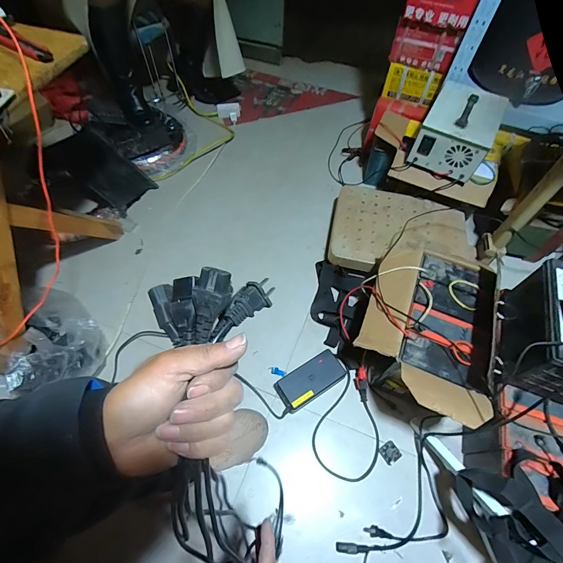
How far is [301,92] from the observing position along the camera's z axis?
151.4 cm

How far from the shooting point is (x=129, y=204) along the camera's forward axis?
3.583ft

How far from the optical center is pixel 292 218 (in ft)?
3.67

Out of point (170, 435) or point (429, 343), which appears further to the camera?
point (429, 343)

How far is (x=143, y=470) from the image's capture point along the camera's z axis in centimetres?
25.2

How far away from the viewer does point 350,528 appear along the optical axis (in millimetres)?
677

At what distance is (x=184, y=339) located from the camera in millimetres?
272

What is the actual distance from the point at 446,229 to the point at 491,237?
0.399 ft

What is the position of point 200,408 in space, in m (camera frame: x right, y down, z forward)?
(-0.062, 0.098, 0.249)

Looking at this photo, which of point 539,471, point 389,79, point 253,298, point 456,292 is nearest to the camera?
point 253,298

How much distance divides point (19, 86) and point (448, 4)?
1.07 m

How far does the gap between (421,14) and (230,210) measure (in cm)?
80.8

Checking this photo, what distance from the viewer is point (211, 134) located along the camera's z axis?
1.31 metres

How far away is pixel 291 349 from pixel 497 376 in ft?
1.57

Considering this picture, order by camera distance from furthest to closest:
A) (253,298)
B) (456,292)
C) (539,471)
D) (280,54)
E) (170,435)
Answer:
(280,54) > (456,292) > (539,471) > (253,298) > (170,435)

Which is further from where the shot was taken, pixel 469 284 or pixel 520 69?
pixel 520 69

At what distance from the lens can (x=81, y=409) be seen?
24.2 centimetres

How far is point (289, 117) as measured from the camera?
1.41 metres

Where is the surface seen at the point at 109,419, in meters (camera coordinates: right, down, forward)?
(-0.122, 0.098, 0.230)

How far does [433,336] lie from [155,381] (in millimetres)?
626

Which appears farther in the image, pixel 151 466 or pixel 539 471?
pixel 539 471

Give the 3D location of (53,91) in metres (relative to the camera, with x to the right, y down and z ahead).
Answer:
(-0.883, -0.735, 1.250)

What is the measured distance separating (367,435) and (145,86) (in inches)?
61.91
